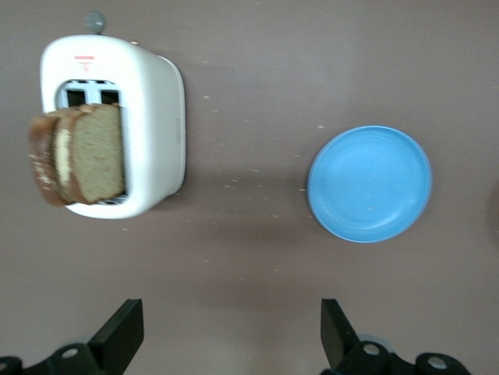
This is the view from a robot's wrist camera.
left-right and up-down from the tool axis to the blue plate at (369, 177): 0.210 metres right, 0.054 metres up
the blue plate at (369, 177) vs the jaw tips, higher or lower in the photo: higher
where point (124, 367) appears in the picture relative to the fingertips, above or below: below
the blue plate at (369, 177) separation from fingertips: 0.416 metres
